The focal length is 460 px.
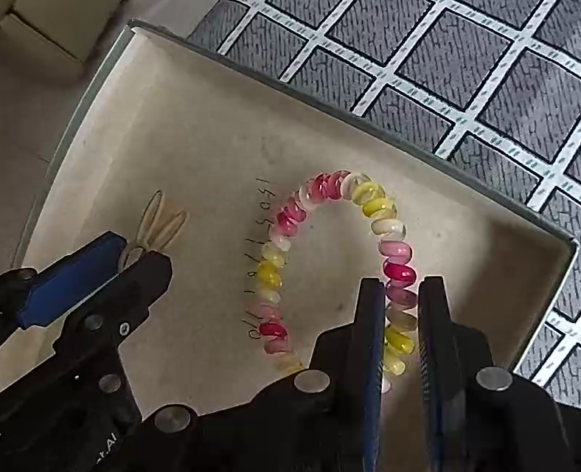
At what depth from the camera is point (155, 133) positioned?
0.222 m

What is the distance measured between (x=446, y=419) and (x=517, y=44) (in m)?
0.153

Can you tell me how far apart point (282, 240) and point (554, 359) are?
10.8 cm

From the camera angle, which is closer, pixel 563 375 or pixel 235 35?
pixel 563 375

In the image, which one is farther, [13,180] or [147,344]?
[13,180]

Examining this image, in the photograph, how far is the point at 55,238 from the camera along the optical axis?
23.2 cm

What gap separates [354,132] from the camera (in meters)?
0.149

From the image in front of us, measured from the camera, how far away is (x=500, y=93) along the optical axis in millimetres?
156

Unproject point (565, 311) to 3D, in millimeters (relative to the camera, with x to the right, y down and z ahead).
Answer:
(94, 29, 137)

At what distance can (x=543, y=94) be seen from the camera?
0.148 m

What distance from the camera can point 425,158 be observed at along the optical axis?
132 mm

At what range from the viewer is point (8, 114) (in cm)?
128.4

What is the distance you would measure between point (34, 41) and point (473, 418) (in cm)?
94.6

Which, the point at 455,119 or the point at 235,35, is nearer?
the point at 455,119

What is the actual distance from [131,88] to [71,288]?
117 millimetres

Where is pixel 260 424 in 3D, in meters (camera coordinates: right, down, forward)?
(-0.006, 0.031, 0.071)

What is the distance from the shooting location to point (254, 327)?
17.8 centimetres
